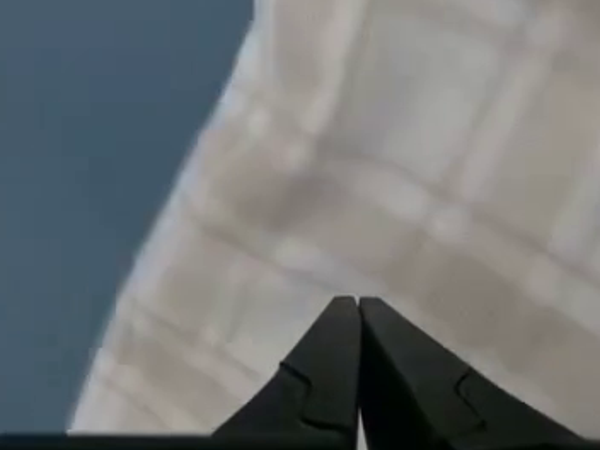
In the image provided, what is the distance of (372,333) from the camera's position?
87mm

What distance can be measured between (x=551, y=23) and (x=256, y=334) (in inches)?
4.95

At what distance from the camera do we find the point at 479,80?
148mm

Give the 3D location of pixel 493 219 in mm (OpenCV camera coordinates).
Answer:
(51, -2, 147)

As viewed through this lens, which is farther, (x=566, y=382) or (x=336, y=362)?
(x=566, y=382)

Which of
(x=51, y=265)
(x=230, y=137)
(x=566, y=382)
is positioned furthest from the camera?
(x=51, y=265)

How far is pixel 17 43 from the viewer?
9.83 inches

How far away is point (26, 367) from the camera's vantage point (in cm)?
25.7

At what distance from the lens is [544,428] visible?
2.39 inches

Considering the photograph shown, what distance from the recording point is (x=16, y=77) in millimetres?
252

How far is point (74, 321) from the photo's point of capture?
23.8 centimetres

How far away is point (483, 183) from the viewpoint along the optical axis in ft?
0.48

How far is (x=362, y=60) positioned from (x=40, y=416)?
0.21m

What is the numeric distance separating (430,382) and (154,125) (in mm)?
166

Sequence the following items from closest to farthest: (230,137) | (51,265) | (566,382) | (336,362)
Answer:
(336,362), (566,382), (230,137), (51,265)

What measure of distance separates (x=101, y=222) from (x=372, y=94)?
127mm

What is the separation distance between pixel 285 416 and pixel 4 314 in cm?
24.7

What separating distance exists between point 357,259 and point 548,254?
5.3 centimetres

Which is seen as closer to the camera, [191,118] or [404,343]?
[404,343]

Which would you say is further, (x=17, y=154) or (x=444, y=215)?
(x=17, y=154)

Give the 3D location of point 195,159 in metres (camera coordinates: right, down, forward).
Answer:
(-0.037, -0.023, 0.196)

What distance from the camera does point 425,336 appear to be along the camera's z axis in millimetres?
86

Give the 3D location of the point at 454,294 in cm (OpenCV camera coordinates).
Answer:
(4.2, 1.9, 15.2)
